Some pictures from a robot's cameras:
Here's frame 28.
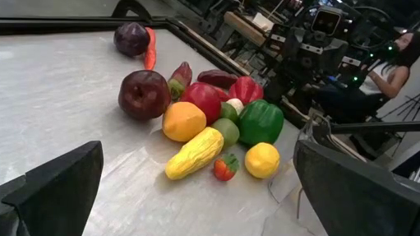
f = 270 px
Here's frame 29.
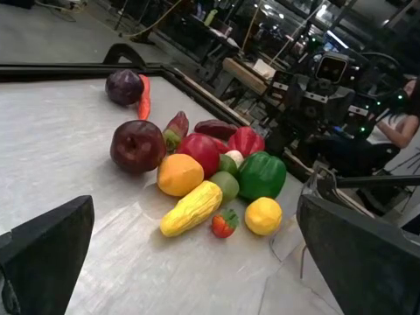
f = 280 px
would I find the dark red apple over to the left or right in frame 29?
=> left
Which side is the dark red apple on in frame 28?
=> left
